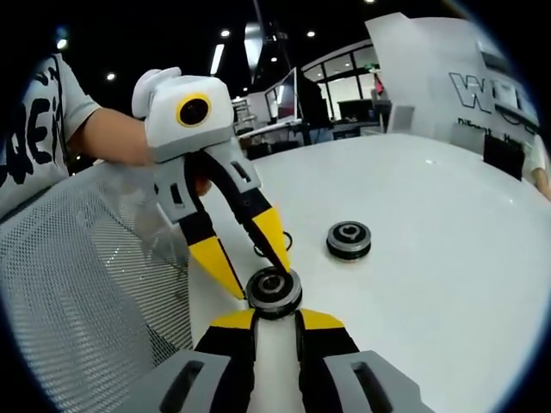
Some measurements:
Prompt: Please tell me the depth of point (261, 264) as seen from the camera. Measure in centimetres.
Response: 17.5

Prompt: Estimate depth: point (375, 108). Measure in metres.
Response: 1.848

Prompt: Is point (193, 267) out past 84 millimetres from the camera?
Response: Yes

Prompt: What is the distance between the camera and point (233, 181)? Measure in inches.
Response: 5.6

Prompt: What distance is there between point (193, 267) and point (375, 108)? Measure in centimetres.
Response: 266.2

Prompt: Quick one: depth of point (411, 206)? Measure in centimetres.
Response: 20.5

